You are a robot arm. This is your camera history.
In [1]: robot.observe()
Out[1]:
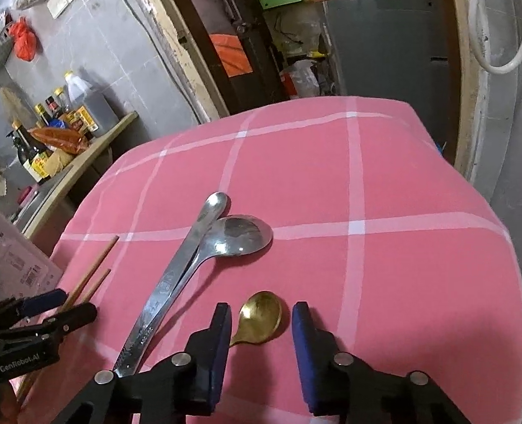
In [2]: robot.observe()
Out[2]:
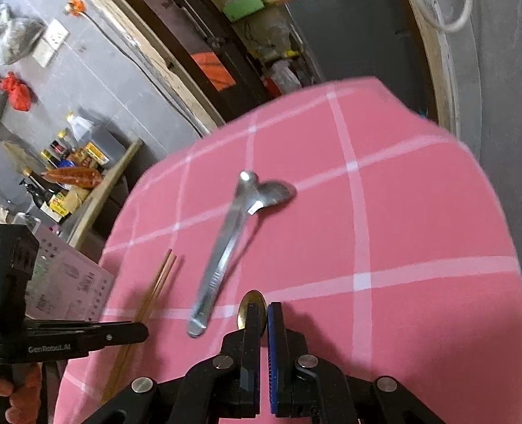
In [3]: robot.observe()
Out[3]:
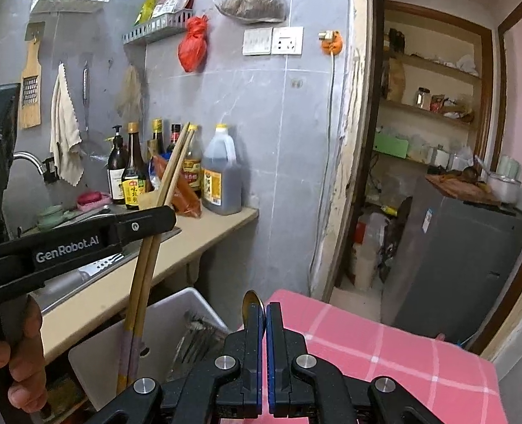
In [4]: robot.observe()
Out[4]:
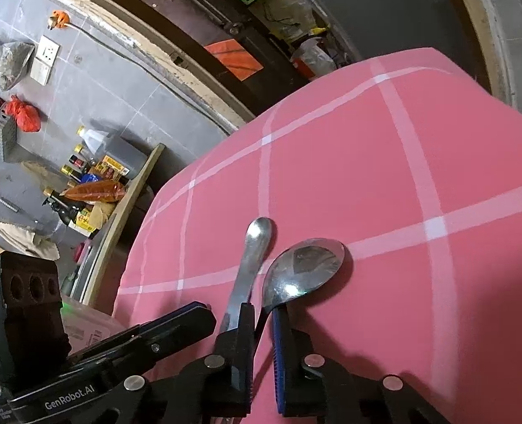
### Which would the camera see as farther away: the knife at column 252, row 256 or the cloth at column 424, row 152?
The knife.

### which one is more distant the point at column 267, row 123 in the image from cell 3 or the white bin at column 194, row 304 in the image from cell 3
The point at column 267, row 123 in the image from cell 3.

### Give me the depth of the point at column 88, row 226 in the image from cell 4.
76.6 cm.

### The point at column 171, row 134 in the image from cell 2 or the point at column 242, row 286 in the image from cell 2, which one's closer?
The point at column 242, row 286 in the image from cell 2.

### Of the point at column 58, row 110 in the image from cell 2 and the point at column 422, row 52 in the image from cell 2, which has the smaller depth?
The point at column 422, row 52 in the image from cell 2.

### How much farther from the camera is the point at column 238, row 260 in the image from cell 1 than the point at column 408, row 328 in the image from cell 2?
5.5 cm.

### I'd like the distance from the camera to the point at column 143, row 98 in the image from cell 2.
67.2 cm.

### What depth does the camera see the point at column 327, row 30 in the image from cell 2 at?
75.9 cm.

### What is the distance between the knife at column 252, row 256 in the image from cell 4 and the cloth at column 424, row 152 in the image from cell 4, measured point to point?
11.1 cm.

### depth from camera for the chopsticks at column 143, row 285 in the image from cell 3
16.3 cm.

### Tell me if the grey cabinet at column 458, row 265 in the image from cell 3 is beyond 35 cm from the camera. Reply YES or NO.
YES.

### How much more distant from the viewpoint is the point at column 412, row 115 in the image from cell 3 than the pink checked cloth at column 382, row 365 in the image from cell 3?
128.4 cm.

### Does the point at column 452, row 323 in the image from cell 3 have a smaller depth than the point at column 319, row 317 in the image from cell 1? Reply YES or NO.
NO.

